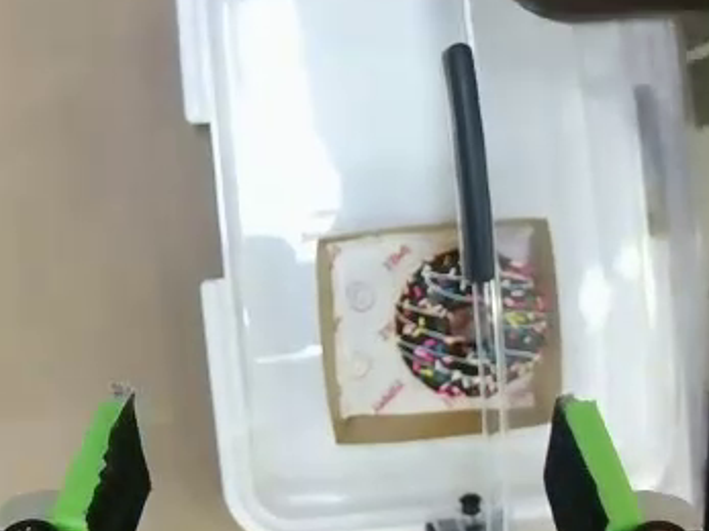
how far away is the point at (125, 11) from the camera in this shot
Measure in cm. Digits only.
46.1

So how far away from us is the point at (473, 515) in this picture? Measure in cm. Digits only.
44.8

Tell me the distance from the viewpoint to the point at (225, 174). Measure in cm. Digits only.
45.7

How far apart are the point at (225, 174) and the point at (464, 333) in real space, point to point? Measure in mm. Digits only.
177

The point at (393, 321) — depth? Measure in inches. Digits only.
18.5

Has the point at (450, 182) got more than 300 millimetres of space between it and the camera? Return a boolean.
True

